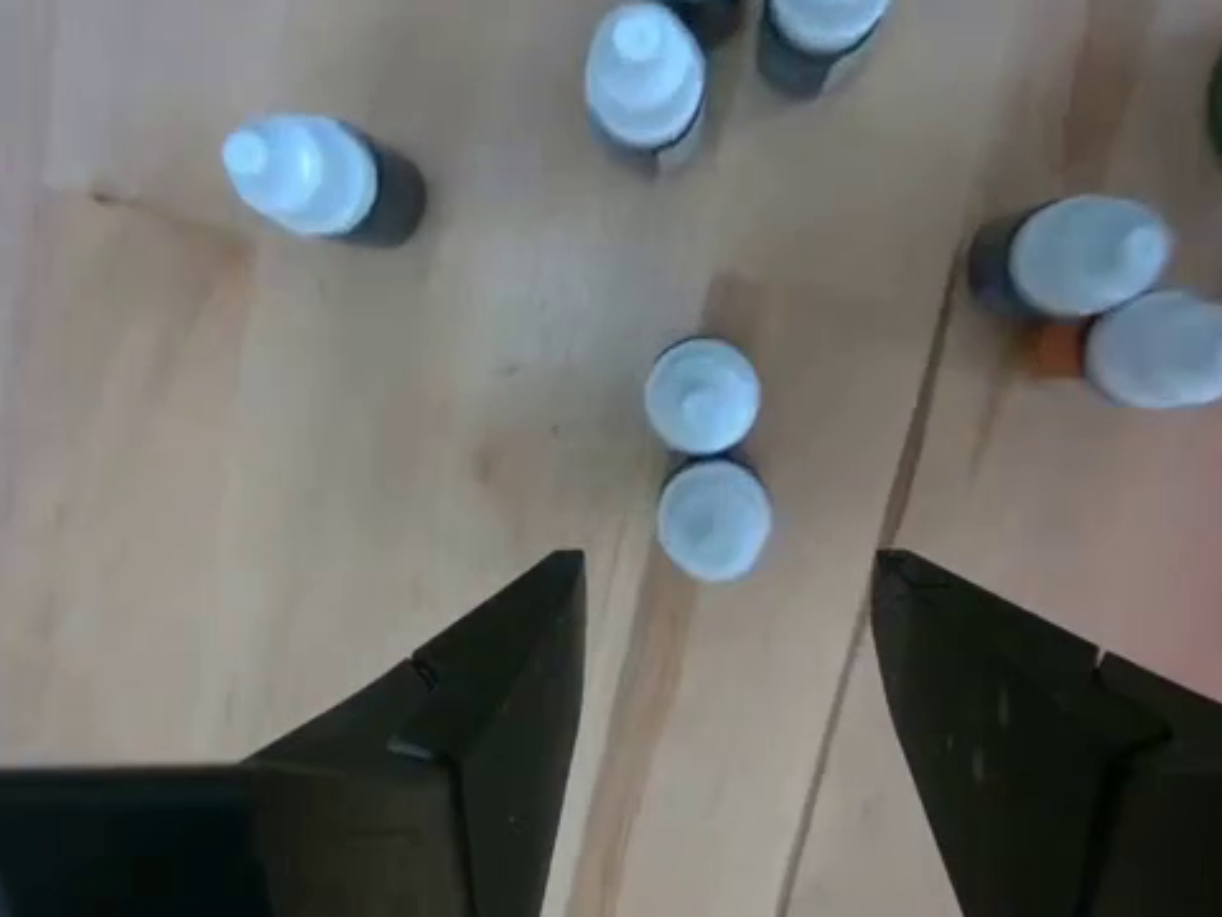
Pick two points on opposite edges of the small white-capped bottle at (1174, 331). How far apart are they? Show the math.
Physical size ≈ 1.7 cm
Opposite edges: (1174, 291), (1174, 406)
Size in the image = 406 - 291 = 115 px
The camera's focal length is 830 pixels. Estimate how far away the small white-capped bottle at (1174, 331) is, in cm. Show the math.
Distance = focal length × physical size / size in the image = 830 × 1.7 / 115 = 12.3 cm
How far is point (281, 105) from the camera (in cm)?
15.5
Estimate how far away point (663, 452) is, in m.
0.162
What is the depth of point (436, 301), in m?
0.160
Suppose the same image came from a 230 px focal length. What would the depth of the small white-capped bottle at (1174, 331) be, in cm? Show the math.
Distance = focal length × physical size / size in the image = 230 × 1.7 / 115 = 3.4 cm
